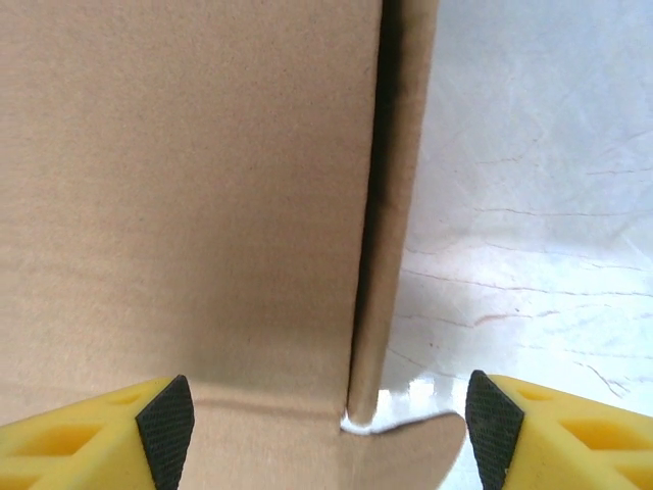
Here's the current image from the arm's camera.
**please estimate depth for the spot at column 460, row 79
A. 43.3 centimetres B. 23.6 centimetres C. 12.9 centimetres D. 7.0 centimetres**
C.

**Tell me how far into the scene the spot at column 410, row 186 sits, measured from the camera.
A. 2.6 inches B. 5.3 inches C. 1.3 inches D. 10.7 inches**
B.

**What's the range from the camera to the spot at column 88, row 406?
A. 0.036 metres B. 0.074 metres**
B.

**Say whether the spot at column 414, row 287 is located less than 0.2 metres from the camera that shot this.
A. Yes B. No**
A.

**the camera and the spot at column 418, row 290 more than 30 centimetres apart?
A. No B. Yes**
A.

